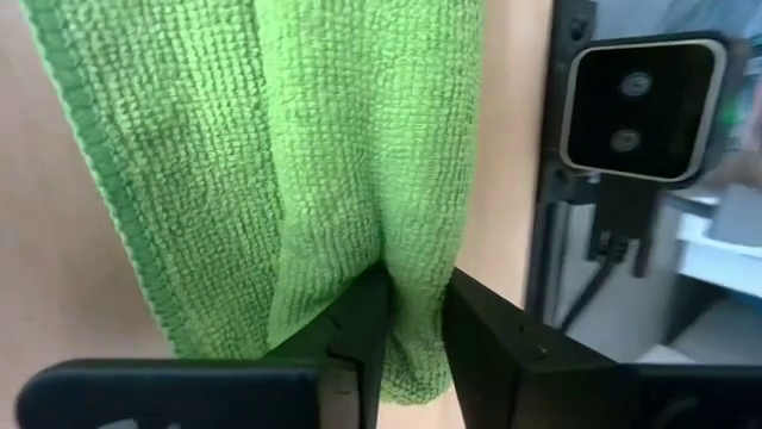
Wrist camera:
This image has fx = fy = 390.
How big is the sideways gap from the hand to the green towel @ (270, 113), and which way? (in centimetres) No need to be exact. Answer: 4 centimetres left.
